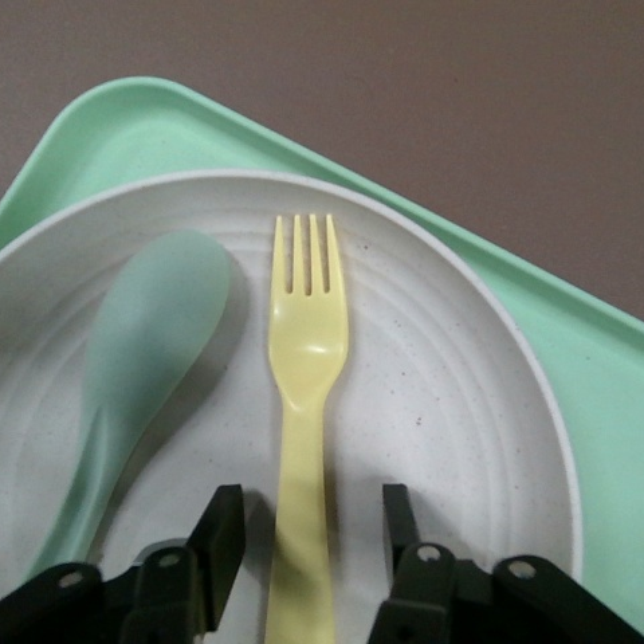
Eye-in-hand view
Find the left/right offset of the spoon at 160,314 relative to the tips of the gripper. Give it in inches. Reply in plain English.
For the fingers to line up with the spoon at 160,314, the hand should shift 1.6 in left.

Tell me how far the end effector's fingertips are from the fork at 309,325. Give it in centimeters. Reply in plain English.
The Euclidean distance from the gripper fingertips to the fork at 309,325 is 6.0 cm.

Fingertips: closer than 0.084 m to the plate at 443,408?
yep

